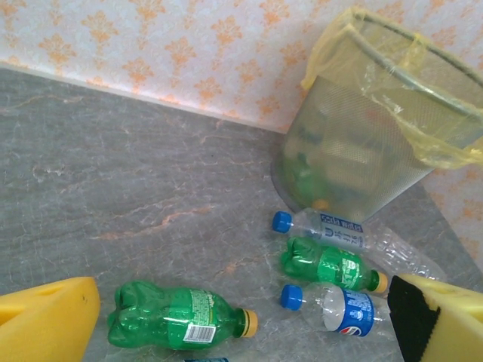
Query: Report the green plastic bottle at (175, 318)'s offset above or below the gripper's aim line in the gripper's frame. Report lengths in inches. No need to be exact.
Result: Go 7 inches down.
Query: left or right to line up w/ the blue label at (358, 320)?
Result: The answer is right.
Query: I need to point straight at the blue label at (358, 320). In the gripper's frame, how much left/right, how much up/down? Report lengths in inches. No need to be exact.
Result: Move the gripper 6 inches right and 10 inches down.
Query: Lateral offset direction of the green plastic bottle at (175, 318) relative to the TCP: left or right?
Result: The green plastic bottle at (175, 318)? left.
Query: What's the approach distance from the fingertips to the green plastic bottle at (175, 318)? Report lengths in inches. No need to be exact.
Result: 5 inches or so.
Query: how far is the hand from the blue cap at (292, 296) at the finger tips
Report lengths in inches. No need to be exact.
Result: That's about 12 inches.
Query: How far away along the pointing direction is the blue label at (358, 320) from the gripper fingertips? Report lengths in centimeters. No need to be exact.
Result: 19 centimeters.
